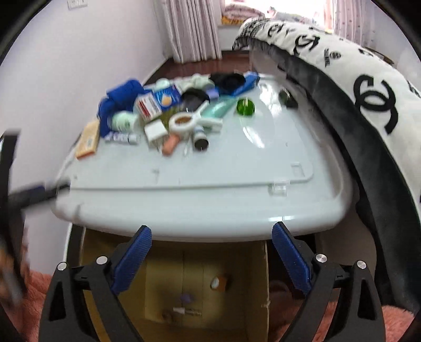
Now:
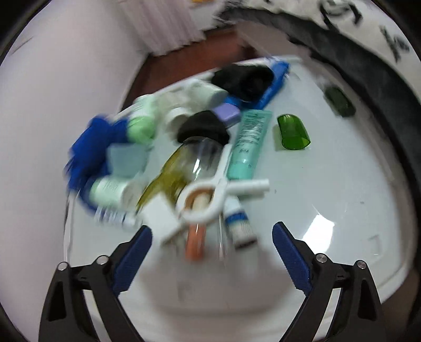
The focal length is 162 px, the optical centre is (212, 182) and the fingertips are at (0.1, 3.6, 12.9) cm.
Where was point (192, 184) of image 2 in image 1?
[180, 114]
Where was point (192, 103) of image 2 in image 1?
[192, 86]
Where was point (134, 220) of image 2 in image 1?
[135, 136]
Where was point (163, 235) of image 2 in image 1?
[154, 135]
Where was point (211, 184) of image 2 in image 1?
[191, 115]
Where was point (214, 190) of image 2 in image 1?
[191, 119]
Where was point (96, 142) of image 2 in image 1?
[129, 91]
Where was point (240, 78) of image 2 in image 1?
[223, 76]
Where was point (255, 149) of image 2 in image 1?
[221, 110]
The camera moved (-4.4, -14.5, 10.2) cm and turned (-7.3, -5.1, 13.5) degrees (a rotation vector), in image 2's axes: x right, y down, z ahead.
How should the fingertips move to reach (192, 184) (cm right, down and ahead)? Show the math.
In image 1: (180, 114)
Lens distortion: too large to triangulate
Depth by eye ≈ 15.3 cm
Right of the camera = (x − centre x) × depth ÷ focal length = (192 − 212) × 15.3 ÷ 162 = -1.9 cm
Down from the camera = (y − centre y) × depth ÷ focal length = (184 − 182) × 15.3 ÷ 162 = 0.2 cm
From the fingertips = (right, down, depth) − fingertips = (-1.9, 0.2, 15.3) − (0.1, 3.6, 12.9) = (-2.0, -3.4, 2.4) cm
Is that point where the fingertips would close? no
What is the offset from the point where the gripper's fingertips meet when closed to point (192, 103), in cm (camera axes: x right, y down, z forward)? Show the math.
In image 1: (192, 86)
Lens distortion: too large to triangulate
Depth by eye ≈ 20.4 cm
Right of the camera ≈ -2.7 cm
Down from the camera ≈ -10.9 cm
From the fingertips = (right, down, depth) − fingertips = (-2.7, -10.9, 20.4) − (0.1, 3.6, 12.9) = (-2.8, -14.5, 7.5) cm
Is that point where the fingertips would close? no
